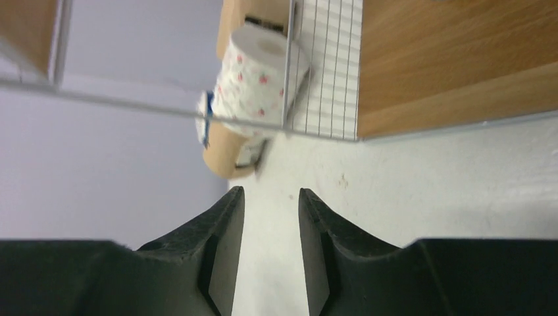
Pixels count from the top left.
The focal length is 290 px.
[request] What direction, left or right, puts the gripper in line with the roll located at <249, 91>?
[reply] left
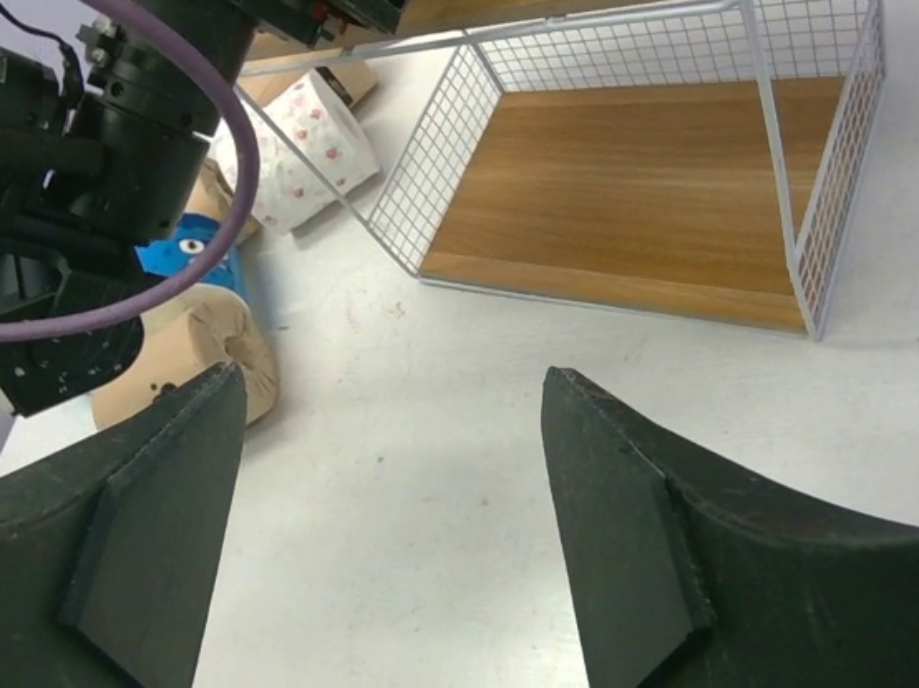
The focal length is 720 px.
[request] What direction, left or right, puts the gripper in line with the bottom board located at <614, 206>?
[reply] right
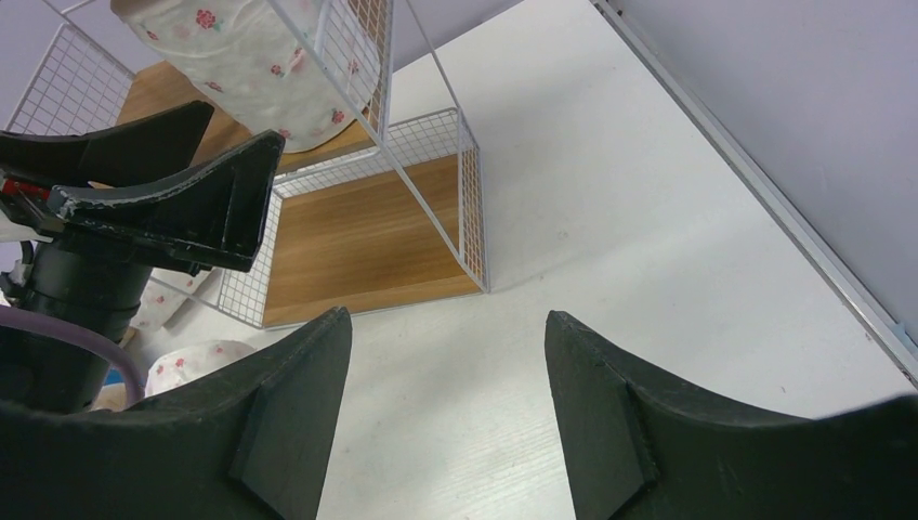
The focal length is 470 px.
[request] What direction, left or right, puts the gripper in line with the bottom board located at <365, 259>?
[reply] left
